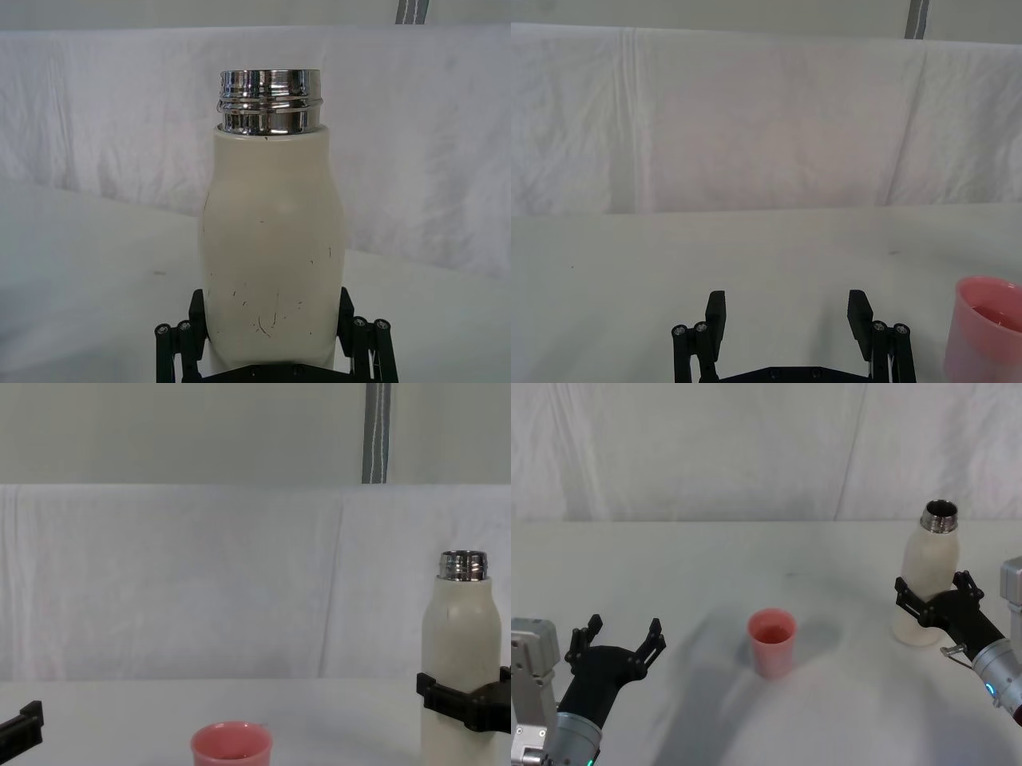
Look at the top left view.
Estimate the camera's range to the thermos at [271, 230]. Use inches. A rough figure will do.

5 inches

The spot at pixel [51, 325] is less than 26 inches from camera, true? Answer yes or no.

Yes

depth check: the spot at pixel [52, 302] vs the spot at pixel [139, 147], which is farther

The spot at pixel [139, 147]

